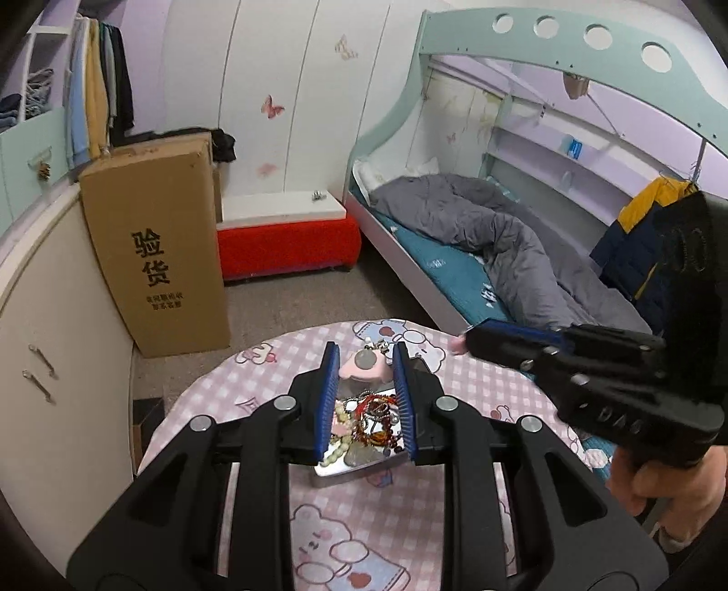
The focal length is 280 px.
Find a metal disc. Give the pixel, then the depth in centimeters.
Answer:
(364,367), 12.7 centimeters

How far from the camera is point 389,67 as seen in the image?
1.265 m

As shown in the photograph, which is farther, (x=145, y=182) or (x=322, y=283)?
(x=322, y=283)

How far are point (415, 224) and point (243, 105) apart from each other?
1.063 metres

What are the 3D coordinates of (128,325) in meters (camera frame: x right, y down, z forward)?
(-0.933, 0.174, 0.797)

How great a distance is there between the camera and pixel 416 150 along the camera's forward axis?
1706 mm

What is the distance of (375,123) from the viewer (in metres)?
1.481

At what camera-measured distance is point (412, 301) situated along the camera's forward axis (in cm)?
157.8

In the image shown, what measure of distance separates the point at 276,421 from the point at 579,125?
214.3 cm

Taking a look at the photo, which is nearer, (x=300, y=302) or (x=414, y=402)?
(x=414, y=402)

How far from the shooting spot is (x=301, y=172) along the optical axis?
1.501 m

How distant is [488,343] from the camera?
134 millimetres

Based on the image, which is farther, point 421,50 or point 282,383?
point 421,50

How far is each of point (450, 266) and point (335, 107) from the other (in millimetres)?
1050

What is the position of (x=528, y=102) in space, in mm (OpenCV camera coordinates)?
(1216, -1344, 1537)

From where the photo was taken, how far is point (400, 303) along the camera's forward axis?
1544mm

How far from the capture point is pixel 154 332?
2.877 ft

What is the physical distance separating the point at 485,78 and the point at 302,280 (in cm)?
185.3
